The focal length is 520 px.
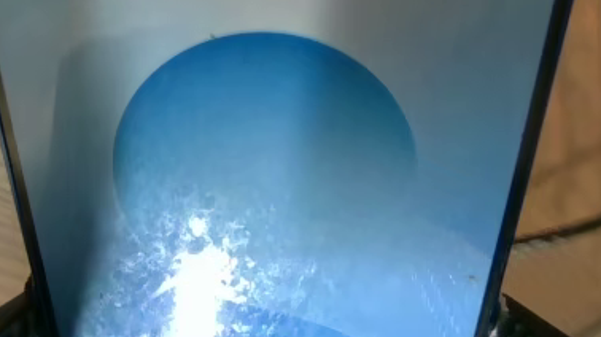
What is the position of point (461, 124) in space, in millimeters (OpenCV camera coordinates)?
(22, -6, 71)

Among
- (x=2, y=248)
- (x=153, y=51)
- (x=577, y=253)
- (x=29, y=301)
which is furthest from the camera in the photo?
(x=577, y=253)

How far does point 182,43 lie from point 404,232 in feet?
0.138

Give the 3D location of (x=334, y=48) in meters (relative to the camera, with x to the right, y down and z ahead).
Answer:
(0.004, -0.015, 0.066)

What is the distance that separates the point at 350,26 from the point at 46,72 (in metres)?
0.041

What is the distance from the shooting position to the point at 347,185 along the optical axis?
0.075m

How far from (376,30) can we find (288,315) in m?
0.047

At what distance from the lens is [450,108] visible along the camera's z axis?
0.230 feet

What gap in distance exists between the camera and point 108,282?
3.23 inches

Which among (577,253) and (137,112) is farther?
(577,253)

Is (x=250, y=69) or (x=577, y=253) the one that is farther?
(x=577, y=253)

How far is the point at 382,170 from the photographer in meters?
0.074

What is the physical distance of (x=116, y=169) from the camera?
7.3cm

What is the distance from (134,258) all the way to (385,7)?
5.2 centimetres

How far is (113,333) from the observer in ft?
0.285

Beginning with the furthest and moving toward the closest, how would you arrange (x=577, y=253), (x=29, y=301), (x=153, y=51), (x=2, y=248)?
(x=577, y=253) > (x=2, y=248) > (x=29, y=301) > (x=153, y=51)

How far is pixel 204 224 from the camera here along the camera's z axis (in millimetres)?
77

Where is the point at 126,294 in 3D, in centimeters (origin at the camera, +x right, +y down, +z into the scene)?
(-2.8, 2.0, 8.3)

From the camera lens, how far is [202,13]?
6.3cm

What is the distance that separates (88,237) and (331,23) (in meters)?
0.049

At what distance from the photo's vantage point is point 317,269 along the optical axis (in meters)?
0.081

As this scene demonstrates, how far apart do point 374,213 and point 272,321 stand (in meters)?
0.026
